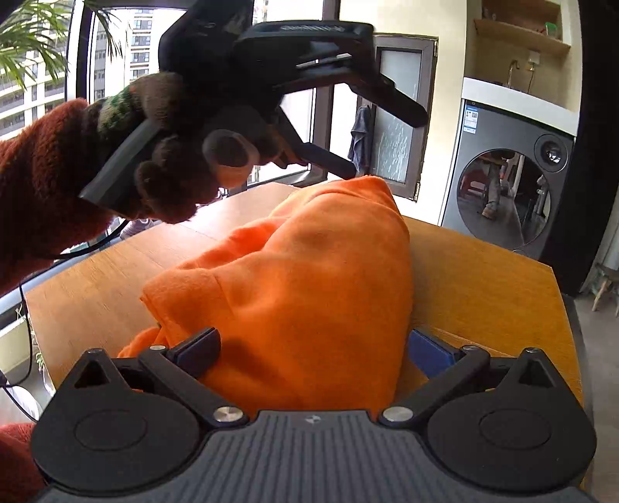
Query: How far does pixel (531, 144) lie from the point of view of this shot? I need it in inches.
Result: Looks like 40.9 in.
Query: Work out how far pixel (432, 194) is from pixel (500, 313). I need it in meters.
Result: I get 1.418 m.
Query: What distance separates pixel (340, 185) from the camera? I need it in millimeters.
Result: 350 mm, roughly.
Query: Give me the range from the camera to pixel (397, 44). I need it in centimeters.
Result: Approximately 126.0 cm.
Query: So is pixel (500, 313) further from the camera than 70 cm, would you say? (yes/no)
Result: No
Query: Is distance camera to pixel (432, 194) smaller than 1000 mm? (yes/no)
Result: No
